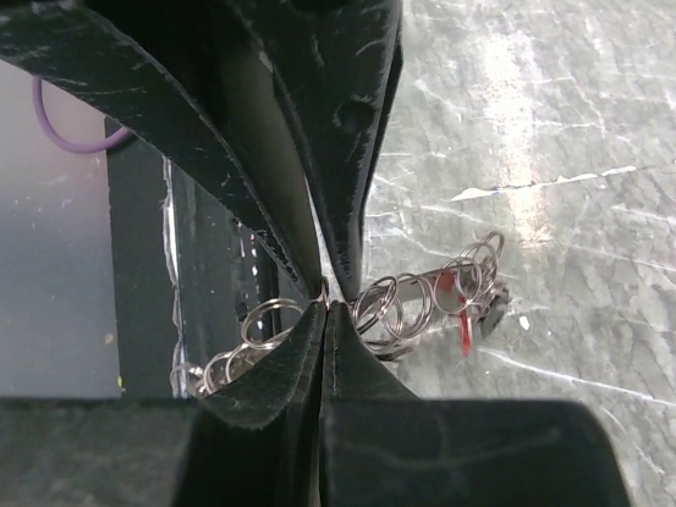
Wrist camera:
Give me the range from the camera to the point at (608, 126). About 29.5 cm from the camera.
Distance of the point at (159, 61) from the lens? Roughly 7.3 cm.
Judging from the image, how far is the point at (595, 339) from the point at (613, 37)? That's roughly 19.1 cm.
What's the distance from my viewpoint to the point at (91, 361)? 36.4 cm from the camera.
Estimate the distance between the camera and the point at (488, 387). That's 29.4 cm.
